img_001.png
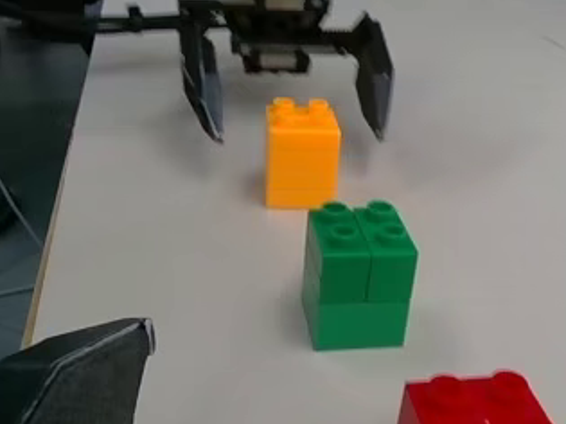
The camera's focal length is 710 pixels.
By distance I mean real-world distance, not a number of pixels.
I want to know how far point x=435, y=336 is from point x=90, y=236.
about 13.8 centimetres
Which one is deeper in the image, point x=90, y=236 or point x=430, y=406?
point x=90, y=236
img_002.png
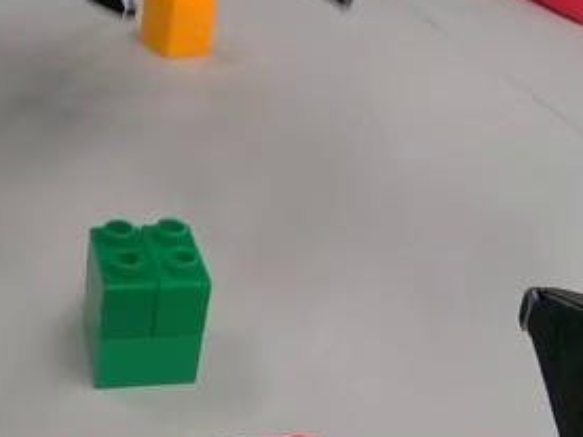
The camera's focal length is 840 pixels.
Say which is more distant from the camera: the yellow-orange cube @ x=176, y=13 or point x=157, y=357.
the yellow-orange cube @ x=176, y=13
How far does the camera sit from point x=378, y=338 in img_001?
about 22.7 centimetres
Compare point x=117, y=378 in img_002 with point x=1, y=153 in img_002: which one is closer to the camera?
point x=117, y=378 in img_002
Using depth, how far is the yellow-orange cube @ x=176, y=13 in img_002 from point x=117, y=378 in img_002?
about 26.5 centimetres
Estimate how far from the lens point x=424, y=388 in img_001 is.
about 15.6 centimetres
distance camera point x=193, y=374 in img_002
about 23.9 centimetres
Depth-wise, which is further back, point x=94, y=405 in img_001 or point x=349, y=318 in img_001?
point x=349, y=318 in img_001
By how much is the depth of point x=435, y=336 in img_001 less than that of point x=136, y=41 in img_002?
23.5 centimetres
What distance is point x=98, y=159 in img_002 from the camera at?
about 34.4 centimetres
